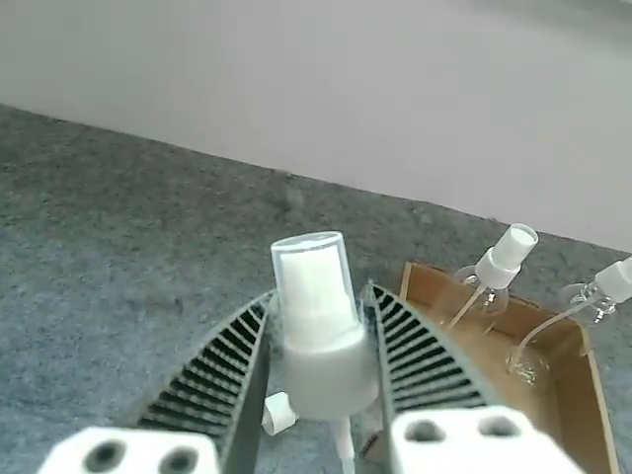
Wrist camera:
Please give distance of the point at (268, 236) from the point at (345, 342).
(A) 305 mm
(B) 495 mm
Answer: (A)
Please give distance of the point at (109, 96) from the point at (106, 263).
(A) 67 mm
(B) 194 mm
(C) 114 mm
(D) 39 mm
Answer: (B)
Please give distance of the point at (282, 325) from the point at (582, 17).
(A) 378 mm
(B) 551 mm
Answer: (A)
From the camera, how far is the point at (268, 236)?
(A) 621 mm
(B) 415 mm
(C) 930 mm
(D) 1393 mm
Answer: (B)
